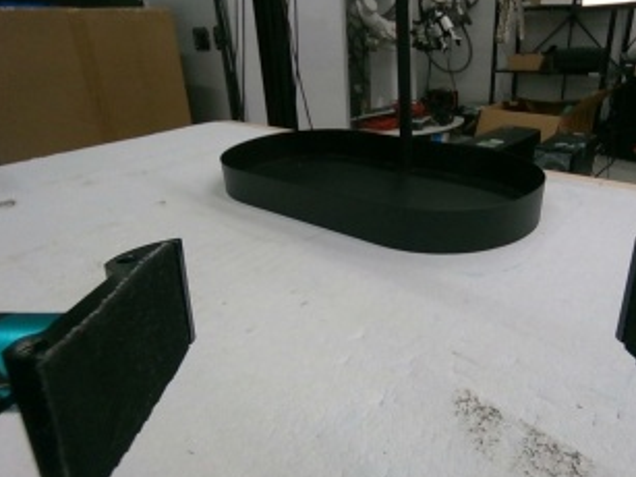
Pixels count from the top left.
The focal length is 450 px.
- When you look at this picture and think about how far things are from the camera, which would you say is nearer, the tray at (384, 185) or the spot at (9, 100)?
A. the spot at (9, 100) B. the tray at (384, 185)
- B. the tray at (384, 185)
- how much behind the spot at (264, 247) is the spot at (533, 90)
A. 244.9 cm B. 147.9 cm
- A. 244.9 cm
- Of the spot at (59, 27) and the spot at (247, 390), which sits deeper in the scene?
A. the spot at (59, 27) B. the spot at (247, 390)
- A. the spot at (59, 27)
- Check whether the distance from the camera to the spot at (81, 137) exceeds 100 cm.
A. No B. Yes
- B. Yes
- The spot at (81, 137) and the tray at (384, 185): distance?
A. 179.2 cm B. 826.7 cm C. 384.9 cm D. 83.4 cm
- A. 179.2 cm
